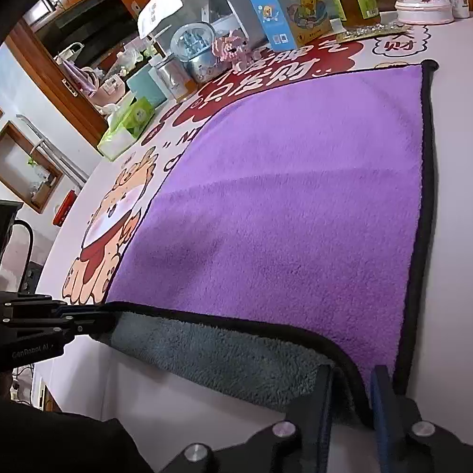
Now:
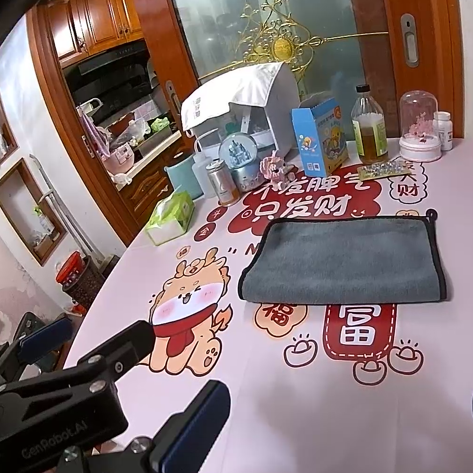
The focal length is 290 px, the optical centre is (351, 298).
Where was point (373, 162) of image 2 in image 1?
[359, 27]
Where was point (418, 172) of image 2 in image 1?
[419, 32]
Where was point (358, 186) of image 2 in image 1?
[333, 49]
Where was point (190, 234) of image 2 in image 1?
[140, 140]
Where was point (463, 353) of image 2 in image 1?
[463, 274]
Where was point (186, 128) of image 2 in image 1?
[144, 36]
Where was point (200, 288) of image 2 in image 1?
[125, 195]
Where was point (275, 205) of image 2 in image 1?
[228, 86]
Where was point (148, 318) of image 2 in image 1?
[82, 242]
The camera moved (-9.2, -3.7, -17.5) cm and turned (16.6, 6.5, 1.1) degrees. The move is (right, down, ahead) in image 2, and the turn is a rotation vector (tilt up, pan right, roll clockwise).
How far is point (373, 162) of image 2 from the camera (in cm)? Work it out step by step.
Match in image 1: (359, 27)
Lens distortion: too large to triangulate
Estimated depth ≈ 64.2 cm
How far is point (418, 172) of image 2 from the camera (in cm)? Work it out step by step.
Match in image 1: (419, 32)
Lens distortion: too large to triangulate
Estimated depth ≈ 59.8 cm
